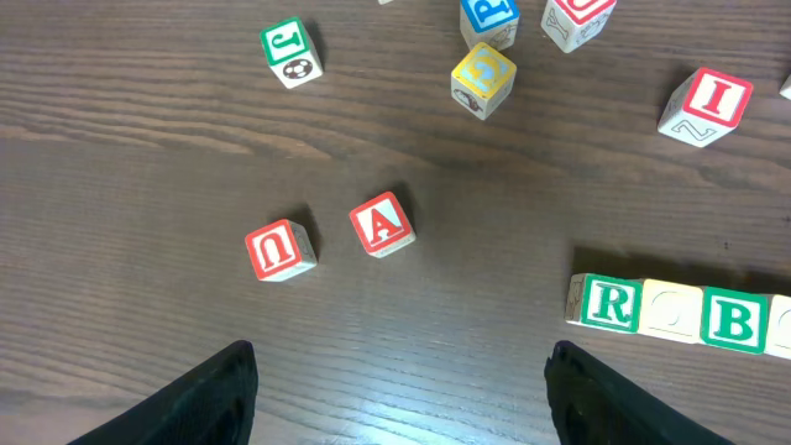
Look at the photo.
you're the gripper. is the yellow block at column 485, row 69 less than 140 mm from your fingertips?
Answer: No.
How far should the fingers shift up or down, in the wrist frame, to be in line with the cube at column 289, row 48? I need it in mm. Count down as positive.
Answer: -59
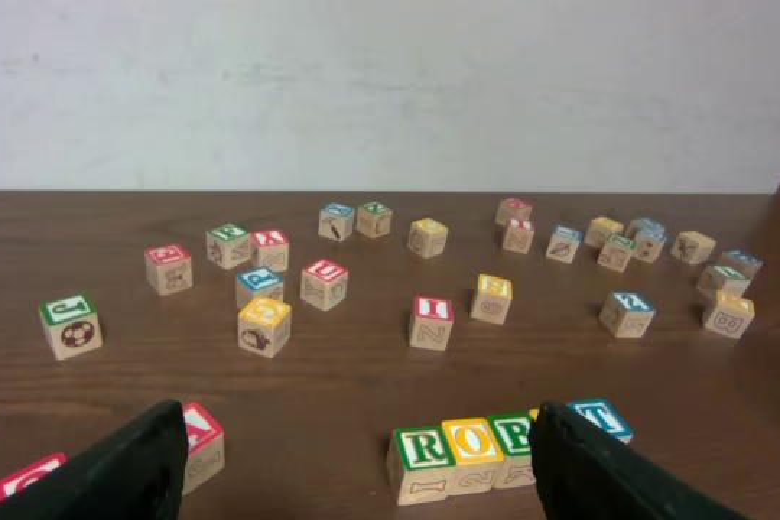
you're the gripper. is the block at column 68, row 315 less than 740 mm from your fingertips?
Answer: Yes.
